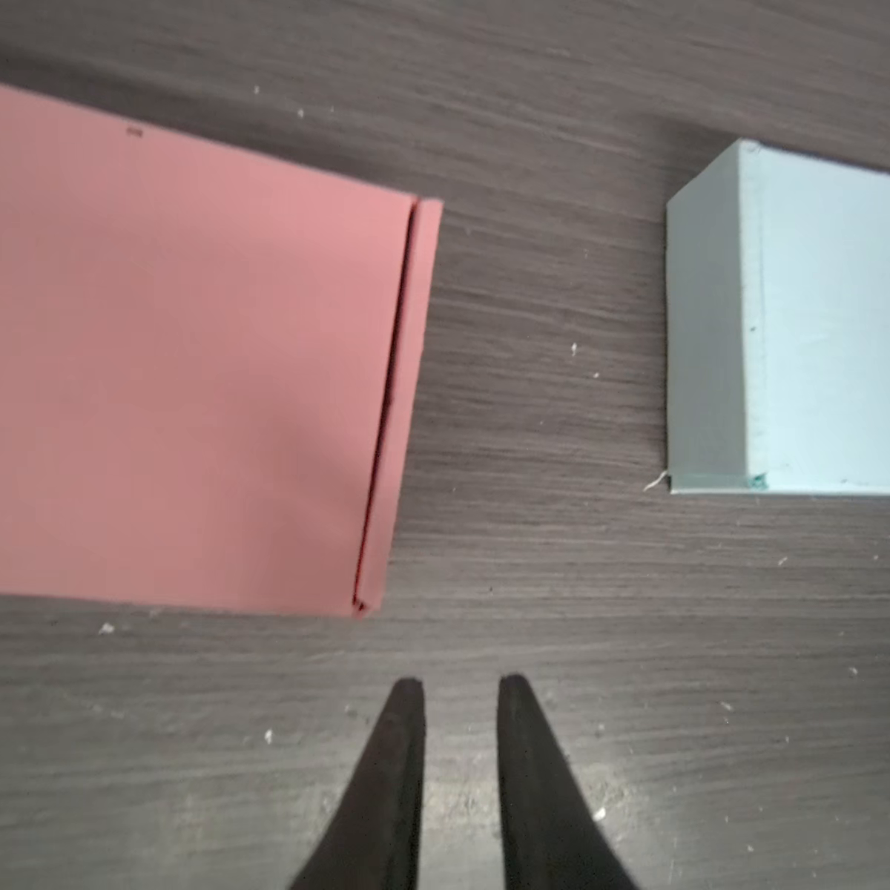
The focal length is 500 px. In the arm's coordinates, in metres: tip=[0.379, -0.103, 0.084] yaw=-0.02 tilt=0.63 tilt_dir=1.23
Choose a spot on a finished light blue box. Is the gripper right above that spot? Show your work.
Finished light blue box: pixel (877, 304)
Where the gripper would land: (402, 620)
Gap right in the picture ≈ 0.150 m
Gap up in the picture ≈ 0.096 m
Picture right, in the arm's axes = (cos(yaw), sin(yaw)) = (cos(-0.02), sin(-0.02)) = (1.000, -0.020)
Picture up, in the arm's axes = (-sin(yaw), cos(yaw)) = (0.020, 1.000)
Move = gap right × picture right + gap up × picture up = 0.150 × (1.000, -0.020) + 0.096 × (0.020, 1.000) = (0.152, 0.093) m
Goal = tip + move = (0.379, -0.103) + (0.152, 0.093) = (0.531, -0.010) m
Length of the move = √(0.152² + 0.093²) = 0.178 m
Lined up (within 0.02 m)? 0.178 ≥ 0.02, so no
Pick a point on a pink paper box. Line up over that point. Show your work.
Pink paper box: pixel (76, 328)
Where the gripper would land: (402, 620)
Gap right in the picture ≈ -0.080 m
Gap up in the picture ≈ 0.072 m
Picture right, in the arm's axes = (cos(yaw), sin(yaw)) = (cos(-0.02), sin(-0.02)) = (1.000, -0.020)
Picture up, in the arm's axes = (-sin(yaw), cos(yaw)) = (0.020, 1.000)
Move = gap right × picture right + gap up × picture up = -0.080 × (1.000, -0.020) + 0.072 × (0.020, 1.000) = (-0.079, 0.074) m
Goal = tip + move = (0.379, -0.103) + (-0.079, 0.074) = (0.300, -0.029) m
Length of the move = √((-0.079)² + 0.074²) = 0.108 m
Lined up already (within 0.02 m)? 0.108 ≥ 0.02, so no
